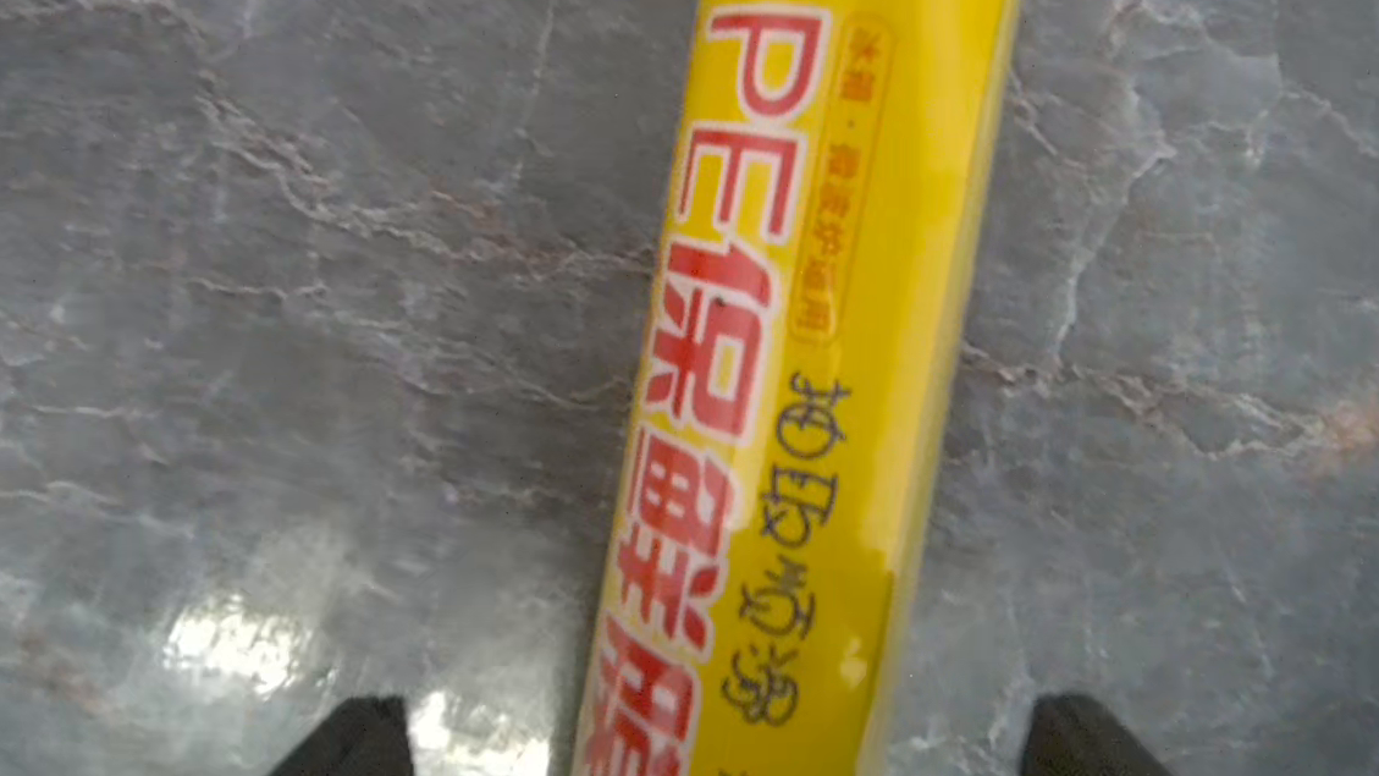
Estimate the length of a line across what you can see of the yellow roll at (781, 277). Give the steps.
Physical span ≈ 3.6 cm
Opposite edges: (658, 257), (964, 309)
Span in pixels = √((964 - 658)² + (309 - 257)²) = 310 px
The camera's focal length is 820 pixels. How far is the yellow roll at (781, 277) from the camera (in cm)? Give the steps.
Distance from the camera = focal length · physical span / span in pixels = 820 · 3.6 / 310 = 9.5 cm
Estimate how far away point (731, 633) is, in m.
0.091
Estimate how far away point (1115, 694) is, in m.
0.146
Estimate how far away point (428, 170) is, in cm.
11.9
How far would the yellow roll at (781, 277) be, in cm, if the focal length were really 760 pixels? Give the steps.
Distance from the camera = focal length · physical span / span in pixels = 760 · 3.6 / 310 = 8.8 cm
